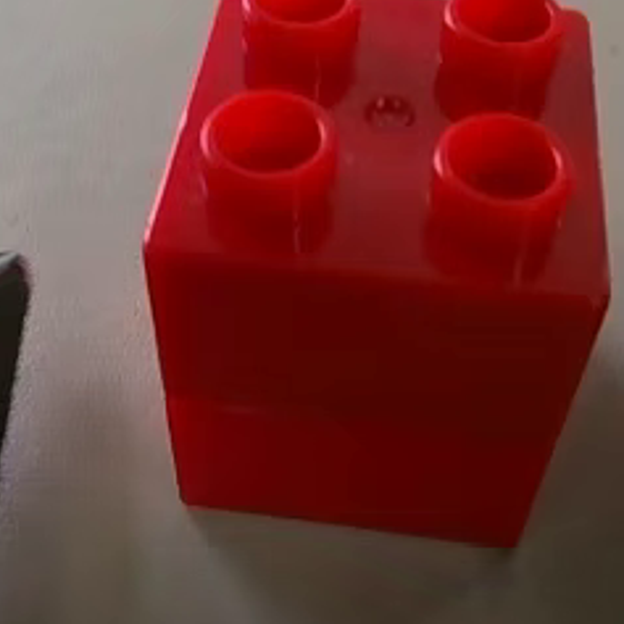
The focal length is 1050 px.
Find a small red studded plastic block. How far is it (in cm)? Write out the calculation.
Location: (377, 251)
Opposite edges: (150, 219), (609, 280)
Size in pixels = √((609 - 150)² + (280 - 219)²) = 463 px
Real size ≈ 3.1 cm
Distance = focal length · real size / size in pixels = 1050 · 3.1 / 463 = 7.0 cm
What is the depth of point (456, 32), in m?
0.081
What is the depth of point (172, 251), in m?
0.071
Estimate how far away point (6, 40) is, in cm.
13.8
